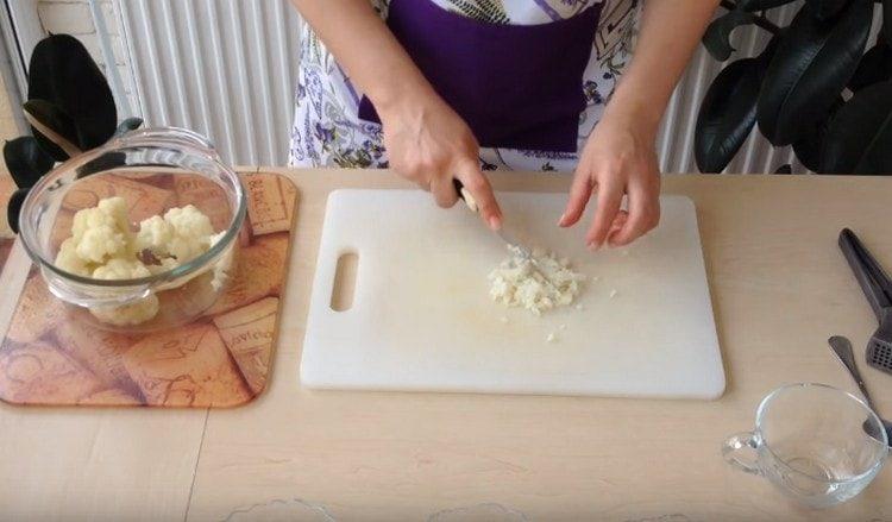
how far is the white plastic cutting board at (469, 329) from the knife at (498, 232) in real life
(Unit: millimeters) 141 mm
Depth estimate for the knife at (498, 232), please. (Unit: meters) 1.450 m
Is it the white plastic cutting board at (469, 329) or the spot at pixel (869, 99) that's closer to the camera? the white plastic cutting board at (469, 329)
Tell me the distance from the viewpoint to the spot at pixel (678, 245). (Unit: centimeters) 144.8 cm
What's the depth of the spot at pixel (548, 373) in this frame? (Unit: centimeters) 131.4 cm
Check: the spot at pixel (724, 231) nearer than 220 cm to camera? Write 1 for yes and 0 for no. 1
